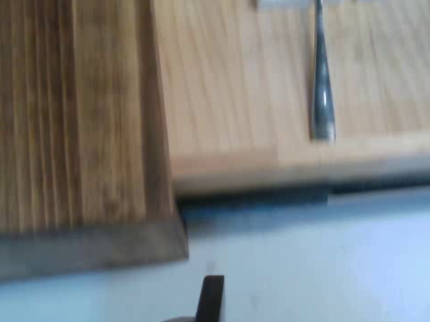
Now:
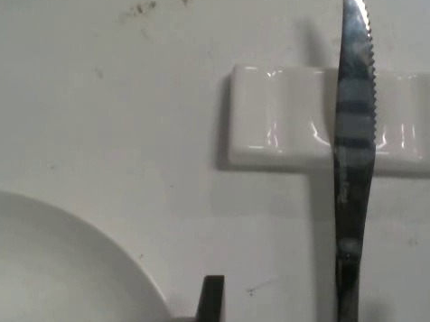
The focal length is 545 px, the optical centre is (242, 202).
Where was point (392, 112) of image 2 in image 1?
out of view
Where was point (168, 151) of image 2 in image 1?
out of view
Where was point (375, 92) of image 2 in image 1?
out of view
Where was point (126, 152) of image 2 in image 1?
out of view
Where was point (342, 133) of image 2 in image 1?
out of view
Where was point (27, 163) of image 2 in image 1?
out of view
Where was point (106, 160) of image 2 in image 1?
out of view
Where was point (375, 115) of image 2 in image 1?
out of view
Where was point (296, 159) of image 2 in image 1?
out of view
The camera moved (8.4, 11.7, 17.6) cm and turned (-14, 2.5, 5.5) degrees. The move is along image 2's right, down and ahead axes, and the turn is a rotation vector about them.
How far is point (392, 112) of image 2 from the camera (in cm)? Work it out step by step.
In image 1: out of view, so can't triangulate
Depth by eye: about 23.2 cm
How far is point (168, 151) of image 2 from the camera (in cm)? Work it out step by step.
In image 1: out of view, so can't triangulate
Depth by eye: about 24.2 cm
